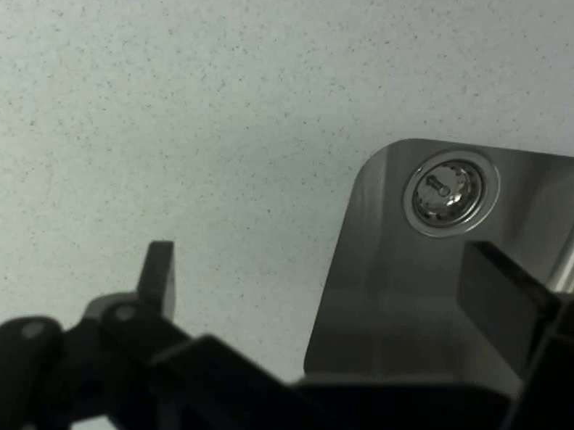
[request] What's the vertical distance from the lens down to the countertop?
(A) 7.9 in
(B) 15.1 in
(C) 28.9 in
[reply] (B) 15.1 in
